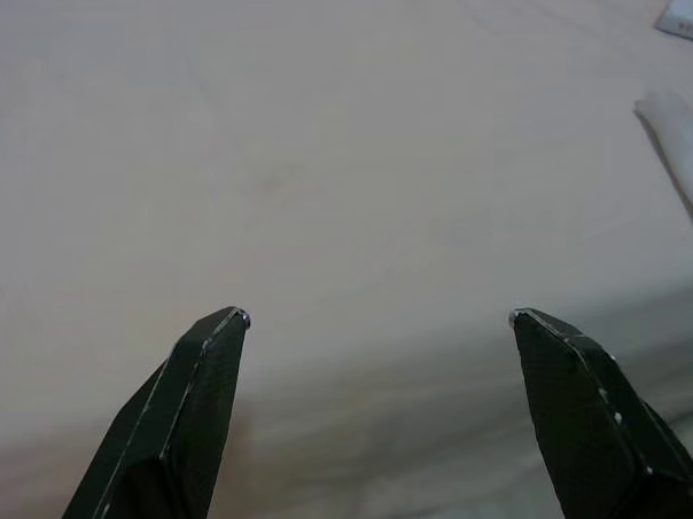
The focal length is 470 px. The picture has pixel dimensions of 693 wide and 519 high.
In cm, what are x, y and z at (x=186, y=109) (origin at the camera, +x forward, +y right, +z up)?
(33.9, -11.6, 10.9)

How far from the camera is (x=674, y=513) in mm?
62

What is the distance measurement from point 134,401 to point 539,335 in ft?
0.257

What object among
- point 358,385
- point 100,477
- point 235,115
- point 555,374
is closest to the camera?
point 100,477

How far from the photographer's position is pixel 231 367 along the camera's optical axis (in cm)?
9.9

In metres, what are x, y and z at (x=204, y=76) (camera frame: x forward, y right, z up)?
(0.368, -0.112, 0.144)

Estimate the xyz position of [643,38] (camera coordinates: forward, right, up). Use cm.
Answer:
(37.2, 23.7, 17.7)

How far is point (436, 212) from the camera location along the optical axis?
26.5 cm

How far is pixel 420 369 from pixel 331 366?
44mm

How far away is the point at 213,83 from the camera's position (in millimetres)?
361

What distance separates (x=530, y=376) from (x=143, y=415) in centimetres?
7.7

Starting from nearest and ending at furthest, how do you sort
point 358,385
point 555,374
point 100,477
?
point 100,477
point 555,374
point 358,385

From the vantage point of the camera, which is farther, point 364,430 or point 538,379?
point 364,430

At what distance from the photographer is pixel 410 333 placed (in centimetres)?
22.4

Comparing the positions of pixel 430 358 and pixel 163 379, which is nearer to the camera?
pixel 163 379

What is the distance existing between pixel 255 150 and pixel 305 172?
1.63 inches

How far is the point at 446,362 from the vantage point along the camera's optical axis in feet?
0.748

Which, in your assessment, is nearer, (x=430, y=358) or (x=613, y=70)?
(x=430, y=358)

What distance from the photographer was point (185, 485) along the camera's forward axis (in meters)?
0.071

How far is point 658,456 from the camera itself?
0.065 meters

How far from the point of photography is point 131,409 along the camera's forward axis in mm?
73
